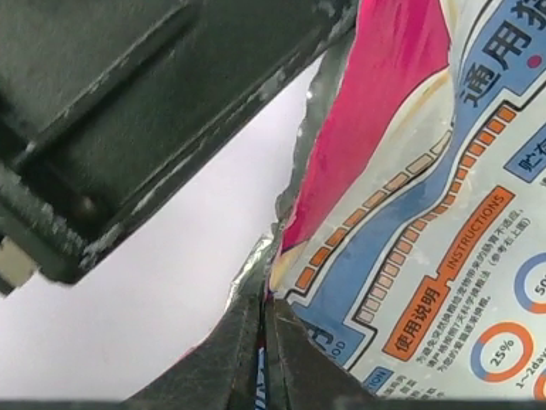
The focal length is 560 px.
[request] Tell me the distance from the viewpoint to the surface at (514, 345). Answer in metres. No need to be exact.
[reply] Close to 0.20 m.
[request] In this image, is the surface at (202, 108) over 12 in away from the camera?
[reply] No
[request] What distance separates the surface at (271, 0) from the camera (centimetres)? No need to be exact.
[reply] Approximately 12 cm.
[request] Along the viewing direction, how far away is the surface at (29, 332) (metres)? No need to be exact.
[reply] The camera is 0.41 m from the surface at (29, 332).
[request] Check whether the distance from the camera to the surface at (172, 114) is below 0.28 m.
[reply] Yes
